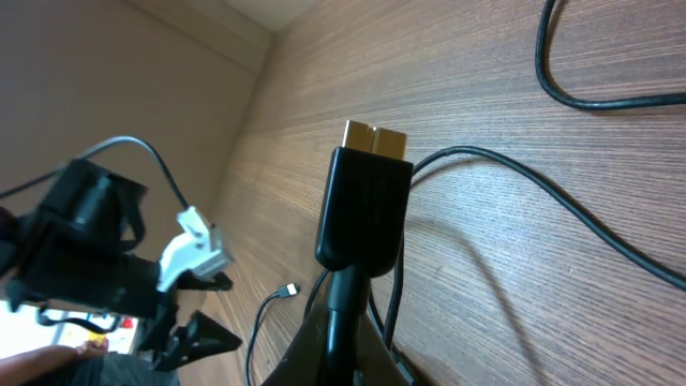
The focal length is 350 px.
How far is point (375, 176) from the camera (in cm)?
8.1
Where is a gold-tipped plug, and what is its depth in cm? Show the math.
Pixel: (379, 140)
Endpoints: (345, 133), (405, 147)
Span in the image = sqrt((405 - 345)**2 + (147 - 133)**2) = 62 px
True span ~ 1.5 cm
Distance = focal length * true span / span in the image = 350 * 1.5 / 62 = 8.5 cm
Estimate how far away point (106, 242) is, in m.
0.311
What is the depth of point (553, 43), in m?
0.242
